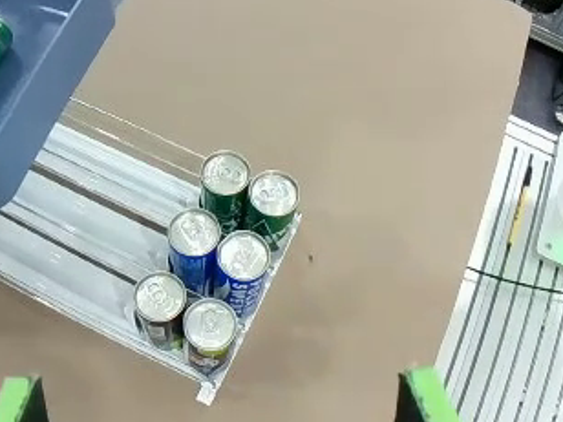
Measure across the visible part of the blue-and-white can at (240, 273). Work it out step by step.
Physical size ≈ 4.7 cm
Edges: (217, 271), (266, 277)
Size in pixels = √((266 - 217)² + (277 - 271)²) = 49 px
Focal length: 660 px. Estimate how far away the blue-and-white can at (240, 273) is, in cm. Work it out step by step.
Distance = focal length × physical size / size in pixels = 660 × 4.7 / 49 = 63.3 cm
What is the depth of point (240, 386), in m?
0.708
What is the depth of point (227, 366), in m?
0.702
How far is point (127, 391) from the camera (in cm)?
69.9
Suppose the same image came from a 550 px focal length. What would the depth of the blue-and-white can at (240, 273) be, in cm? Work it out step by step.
Distance = focal length × physical size / size in pixels = 550 × 4.7 / 49 = 52.8 cm
